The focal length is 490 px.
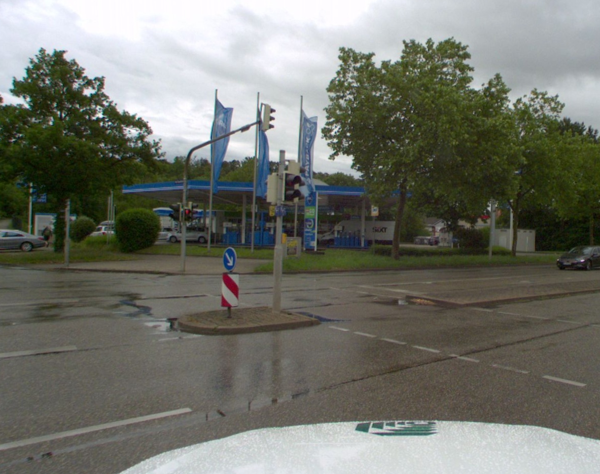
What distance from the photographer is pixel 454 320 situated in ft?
29.6

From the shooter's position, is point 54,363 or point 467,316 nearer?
point 54,363

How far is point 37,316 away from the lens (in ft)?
31.9

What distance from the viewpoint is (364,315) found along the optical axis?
9.62 metres

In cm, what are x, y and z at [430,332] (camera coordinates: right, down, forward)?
(218, 155, 777)

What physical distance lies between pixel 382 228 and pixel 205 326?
38168 mm

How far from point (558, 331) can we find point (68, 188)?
93.3 feet

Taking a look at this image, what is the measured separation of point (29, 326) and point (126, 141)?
22115 mm

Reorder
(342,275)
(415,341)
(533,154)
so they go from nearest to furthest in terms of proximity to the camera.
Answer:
(415,341)
(342,275)
(533,154)

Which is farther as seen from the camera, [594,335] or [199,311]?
[199,311]

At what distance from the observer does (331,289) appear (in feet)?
48.7

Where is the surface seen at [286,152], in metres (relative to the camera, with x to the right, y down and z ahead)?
(-0.18, -1.66, 10.02)

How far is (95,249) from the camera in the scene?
31.6 m

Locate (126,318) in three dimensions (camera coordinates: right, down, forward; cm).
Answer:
(-297, 144, 953)

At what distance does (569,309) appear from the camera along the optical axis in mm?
10192

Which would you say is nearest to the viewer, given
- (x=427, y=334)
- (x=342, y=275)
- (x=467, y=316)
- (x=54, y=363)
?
(x=54, y=363)

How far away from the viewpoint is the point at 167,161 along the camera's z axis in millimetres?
31035

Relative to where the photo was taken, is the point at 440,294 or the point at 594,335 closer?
the point at 594,335

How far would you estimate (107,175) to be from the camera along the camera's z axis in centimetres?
3174

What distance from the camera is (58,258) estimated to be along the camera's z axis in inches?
1091

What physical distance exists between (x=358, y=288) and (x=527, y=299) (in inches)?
196

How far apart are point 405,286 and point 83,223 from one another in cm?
3302

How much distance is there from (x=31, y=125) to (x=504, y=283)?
1020 inches
